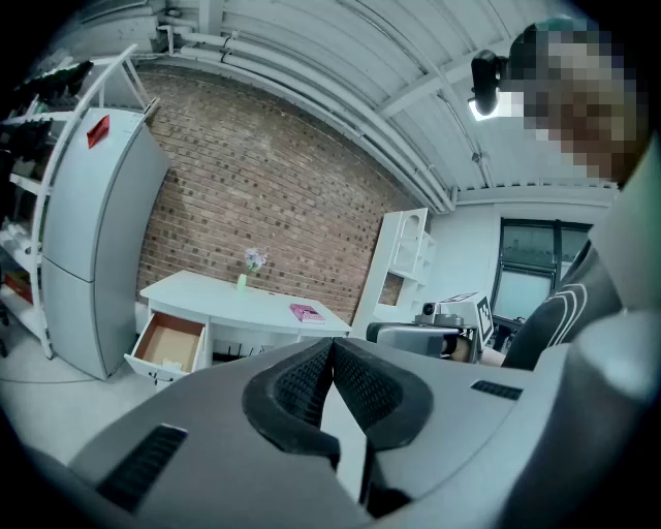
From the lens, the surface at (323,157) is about 1483 millimeters away.
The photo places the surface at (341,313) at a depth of 1845 millimeters.
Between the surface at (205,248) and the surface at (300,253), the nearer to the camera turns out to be the surface at (205,248).
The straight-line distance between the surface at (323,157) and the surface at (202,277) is 1629 millimeters.
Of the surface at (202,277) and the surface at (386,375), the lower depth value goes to the surface at (386,375).
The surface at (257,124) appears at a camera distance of 1101 millimeters.
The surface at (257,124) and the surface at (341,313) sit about 2224 millimeters from each other.
